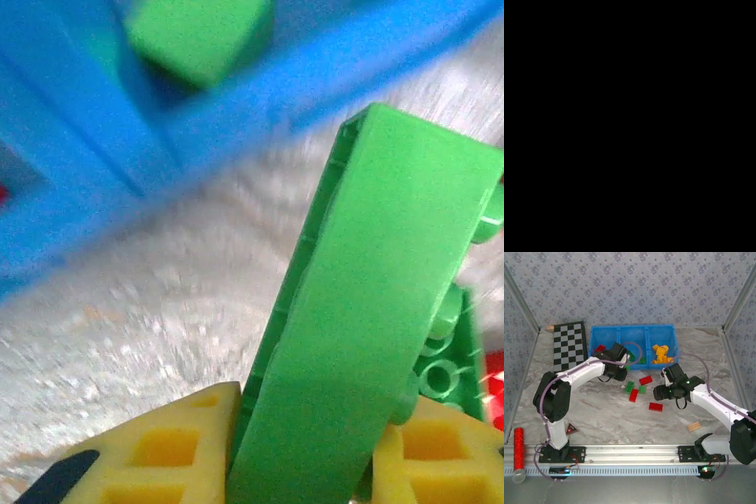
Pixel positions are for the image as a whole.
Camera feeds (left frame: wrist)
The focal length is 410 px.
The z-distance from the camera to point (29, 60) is seven centimetres.
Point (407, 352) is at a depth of six centimetres.
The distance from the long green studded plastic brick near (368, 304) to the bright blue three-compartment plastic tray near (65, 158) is seven centimetres.
